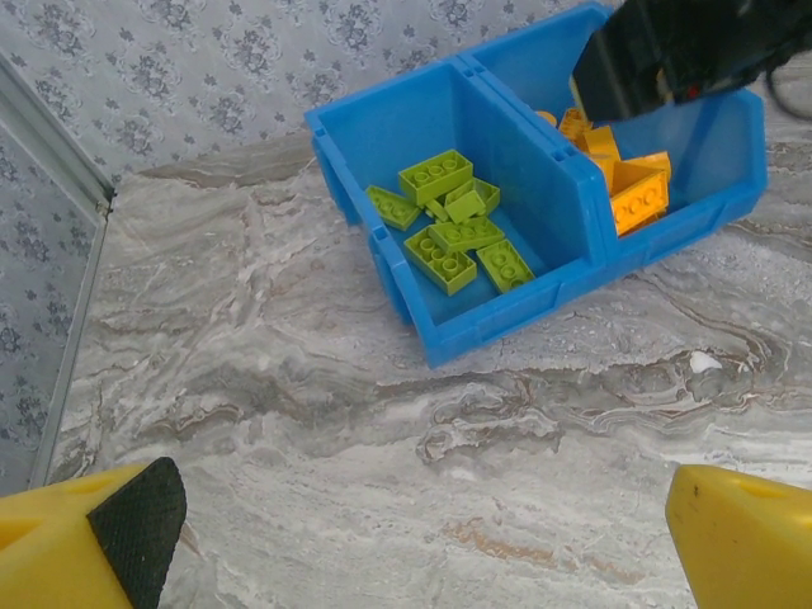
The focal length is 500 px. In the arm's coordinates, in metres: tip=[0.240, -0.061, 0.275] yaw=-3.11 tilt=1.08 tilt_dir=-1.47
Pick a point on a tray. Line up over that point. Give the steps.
Tray: at (508, 317)
Where the gripper would land: below the picture
Gap right in the picture ≈ 0.038 m
Gap up in the picture ≈ 0.186 m
Picture right, in the arm's axes = (cos(yaw), sin(yaw)) = (cos(-3.11), sin(-3.11)) = (-1.000, -0.032)
Picture up, in the arm's axes = (-sin(yaw), cos(yaw)) = (0.032, -1.000)
Move = gap right × picture right + gap up × picture up = 0.038 × (-1.000, -0.032) + 0.186 × (0.032, -1.000) = (-0.032, -0.187) m
New position = tip + move = (0.240, -0.061) + (-0.032, -0.187) = (0.208, -0.248) m
Distance to move = √((-0.032)² + (-0.187)²) = 0.190 m
Lined up before moving (within 0.02 m)? 0.190 ≥ 0.02, so no
